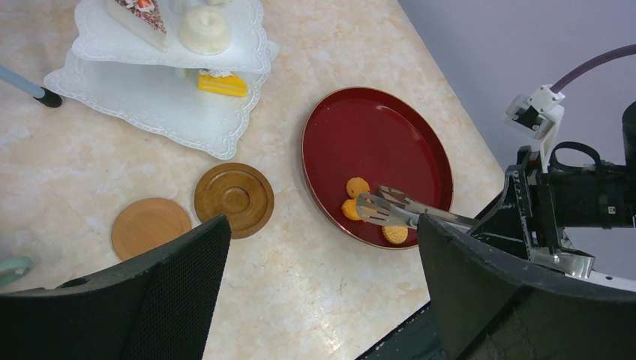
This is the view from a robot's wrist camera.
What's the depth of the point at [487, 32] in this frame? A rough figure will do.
72 cm.
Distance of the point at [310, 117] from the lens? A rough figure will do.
54 cm.
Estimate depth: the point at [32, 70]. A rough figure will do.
42 cm.
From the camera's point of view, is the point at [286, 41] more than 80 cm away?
No.
